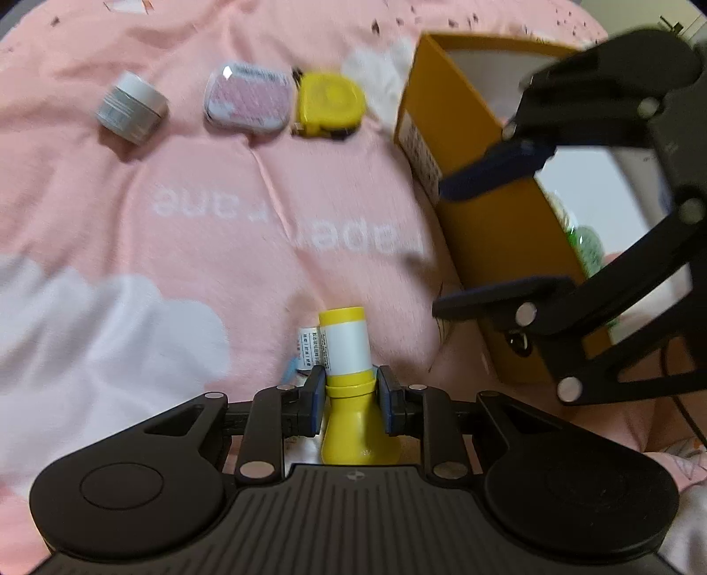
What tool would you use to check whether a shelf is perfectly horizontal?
A spirit level
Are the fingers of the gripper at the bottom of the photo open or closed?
They are closed around an item.
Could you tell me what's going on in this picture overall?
A black gripper is holding a yellow bottle-shaped item with a white band above a pink cloth printed with white clouds. A few small items lie on the cloth, and an open cardboard box with things inside sits to the right. Part of another black jointed mechanism reaches in from the right side.
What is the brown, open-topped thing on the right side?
A cardboard box
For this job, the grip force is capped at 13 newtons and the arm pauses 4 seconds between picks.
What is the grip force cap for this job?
13 newtons
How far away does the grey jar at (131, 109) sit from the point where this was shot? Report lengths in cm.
12.8 cm
